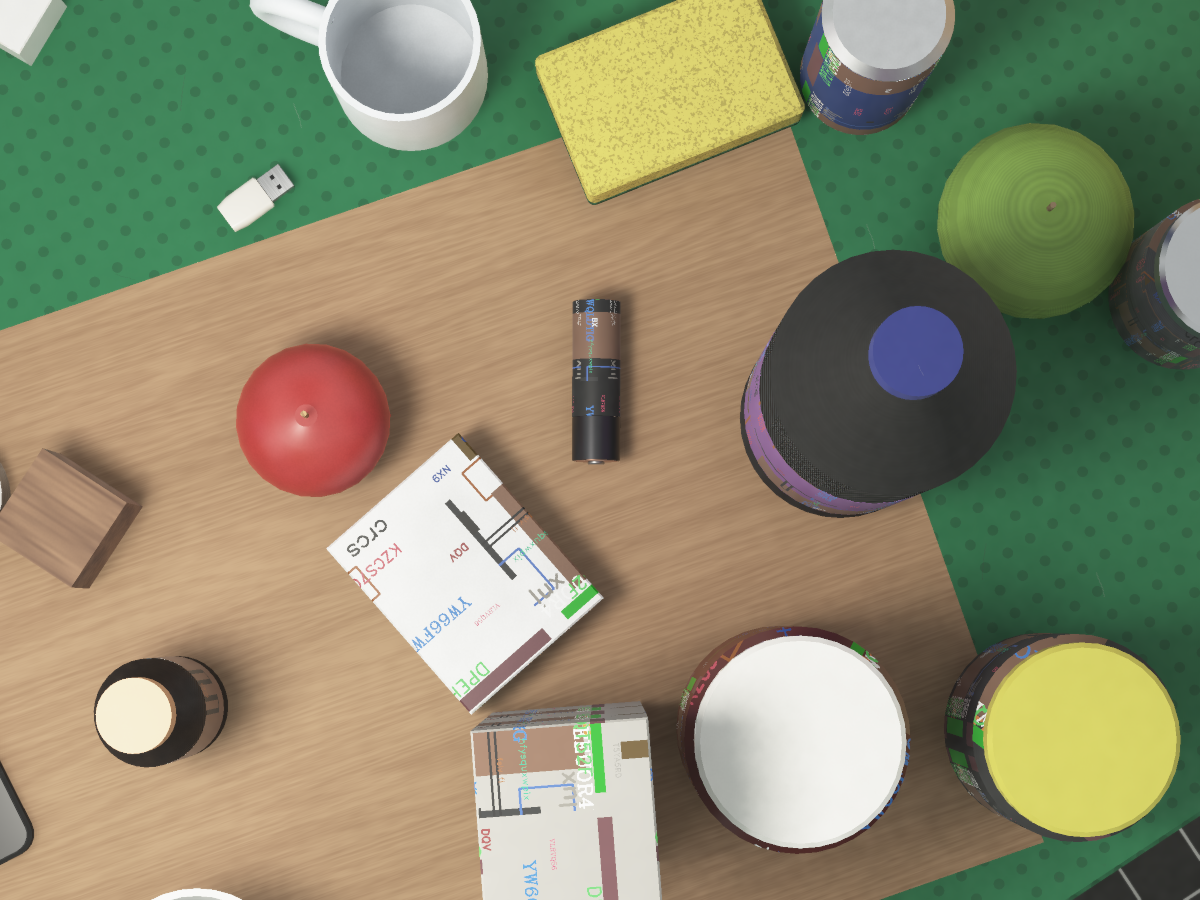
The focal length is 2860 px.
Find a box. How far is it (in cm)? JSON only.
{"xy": [566, 804], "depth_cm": 103.4}
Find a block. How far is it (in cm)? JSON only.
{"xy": [65, 519], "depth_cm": 121.1}
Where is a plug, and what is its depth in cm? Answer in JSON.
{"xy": [255, 198], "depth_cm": 125.5}
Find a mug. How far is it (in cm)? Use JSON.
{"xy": [394, 63], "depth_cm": 126.2}
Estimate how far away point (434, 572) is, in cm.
122.4
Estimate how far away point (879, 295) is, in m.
0.989
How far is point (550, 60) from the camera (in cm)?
123.4
